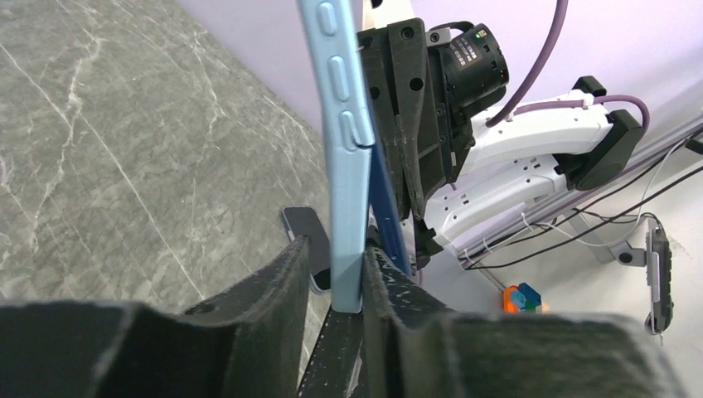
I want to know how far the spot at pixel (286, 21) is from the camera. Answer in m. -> about 0.724 m
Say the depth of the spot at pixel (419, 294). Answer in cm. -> about 8.6 cm
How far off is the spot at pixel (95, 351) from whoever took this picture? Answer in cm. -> about 3.1 cm
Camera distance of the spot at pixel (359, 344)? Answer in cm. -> about 51.7 cm
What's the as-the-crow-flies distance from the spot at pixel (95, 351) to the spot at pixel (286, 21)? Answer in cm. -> about 79.7 cm
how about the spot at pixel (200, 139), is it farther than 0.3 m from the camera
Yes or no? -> yes
